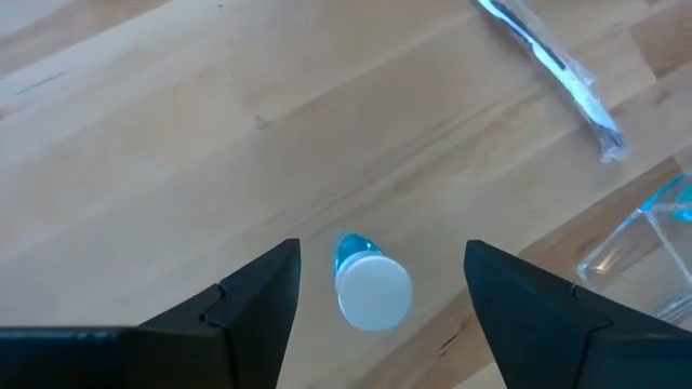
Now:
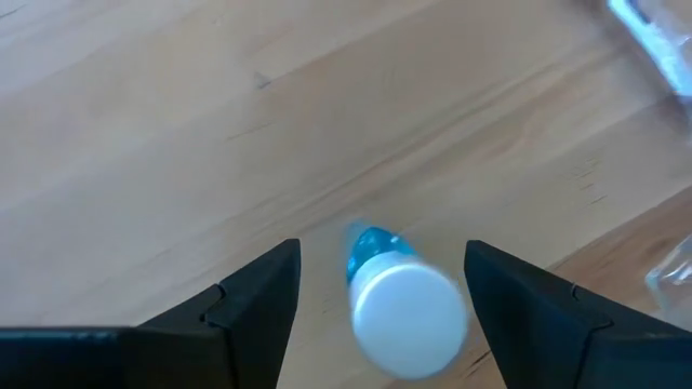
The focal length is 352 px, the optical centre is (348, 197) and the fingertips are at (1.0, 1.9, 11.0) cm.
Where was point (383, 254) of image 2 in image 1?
[358, 253]
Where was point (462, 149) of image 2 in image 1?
[426, 171]
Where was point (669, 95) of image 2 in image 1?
[585, 124]
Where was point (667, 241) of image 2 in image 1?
[595, 239]
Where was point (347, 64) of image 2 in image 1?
[331, 106]
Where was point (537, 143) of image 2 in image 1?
[485, 164]
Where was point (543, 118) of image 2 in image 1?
[488, 144]
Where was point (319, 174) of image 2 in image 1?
[313, 195]
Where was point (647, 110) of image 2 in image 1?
[568, 136]
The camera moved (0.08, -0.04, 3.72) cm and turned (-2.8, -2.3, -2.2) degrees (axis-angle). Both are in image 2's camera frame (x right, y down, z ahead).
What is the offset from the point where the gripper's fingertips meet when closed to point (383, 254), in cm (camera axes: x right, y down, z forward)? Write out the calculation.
Match in image 1: (358, 253)
Lens distortion: small
Corrected for the turn = (358, 253) rotated by (2.8, 2.3, 2.2) degrees = (370, 236)
Shift in y = 236 − 254 = -18 px
Pixels from centre = 236 − 197 = 39 px
Depth = (focal length × move down − pixels from centre × move ahead) ÷ shift = (352 × (-0.04) − 39 × 3.72) ÷ (-18) = (-14.08 − 145.08) ÷ (-18) = -159.16 ÷ (-18) = 8.8 cm
Right of the camera = (x − centre x) × depth ÷ focal length = (383 − 348) × 8.8 ÷ 352 = 0.9 cm
Down from the camera = (y − centre y) × depth ÷ focal length = (254 − 197) × 8.8 ÷ 352 = 1.4 cm
Offset = (right, down, depth) − fingertips = (0.9, 1.4, 8.8) − (1.0, 1.9, 11.0) = (-0.1, -0.5, -2.2) cm
Between the fingers? maybe
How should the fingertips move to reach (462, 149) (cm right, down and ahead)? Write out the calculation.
Match in image 1: (426, 171)
Lens distortion: small
Corrected for the turn = (426, 171) rotated by (2.8, 2.3, 2.2) degrees = (443, 157)
Shift in x = 443 − 462 = -19 px
Pixels from centre = 443 − 348 = 95 px
Depth = (focal length × move right − pixels from centre × move ahead) ÷ shift = (352 × 0.08 − 95 × 3.72) ÷ (-19) = (28.16 − 353.4) ÷ (-19) = -325.24 ÷ (-19) = 17.1 cm
Right of the camera = (x − centre x) × depth ÷ focal length = (462 − 348) × 17.1 ÷ 352 = 5.5 cm
Down from the camera = (y − centre y) × depth ÷ focal length = (149 − 197) × 17.1 ÷ 352 = -2.3 cm
Offset = (right, down, depth) − fingertips = (5.5, -2.3, 17.1) − (1.0, 1.9, 11.0) = (4.5, -4.2, 6.1) cm
Between the fingers? no
